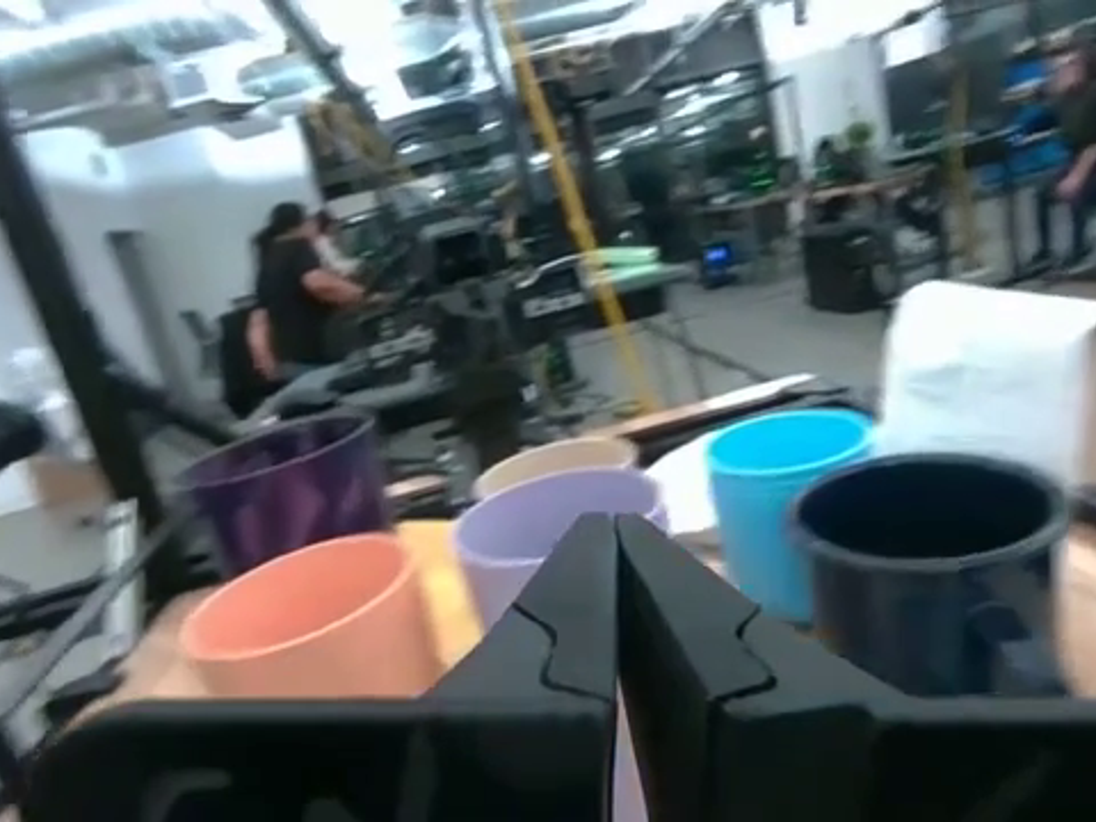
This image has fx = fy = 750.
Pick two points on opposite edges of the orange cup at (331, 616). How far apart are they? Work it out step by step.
Real size ≈ 8.0 cm
Opposite edges: (188, 616), (425, 616)
Size in pixels = 425 - 188 = 237 px
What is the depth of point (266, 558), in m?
0.313
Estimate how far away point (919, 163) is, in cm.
492.7
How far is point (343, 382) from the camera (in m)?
1.309
